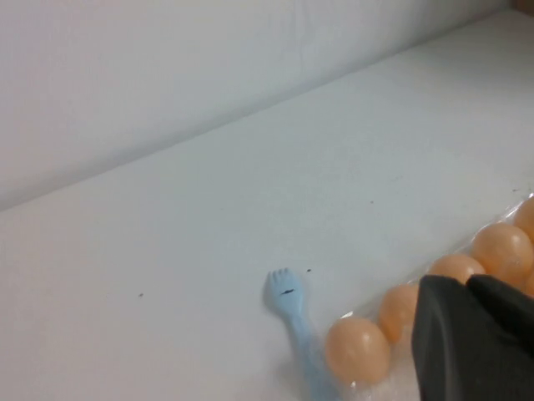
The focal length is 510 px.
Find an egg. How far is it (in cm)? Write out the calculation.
Pixel: (356, 350)
Opposite edges: (325, 350), (390, 350)
Size in the image = 390 - 325 = 65 px
Actual size ≈ 4.2 cm
Distance from the camera = focal length * actual size / size in the image = 510 * 4.2 / 65 = 33.0 cm
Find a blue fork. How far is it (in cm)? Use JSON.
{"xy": [284, 287], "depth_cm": 43.9}
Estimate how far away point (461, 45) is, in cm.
72.8
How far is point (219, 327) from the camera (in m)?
0.43
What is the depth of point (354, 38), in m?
0.72
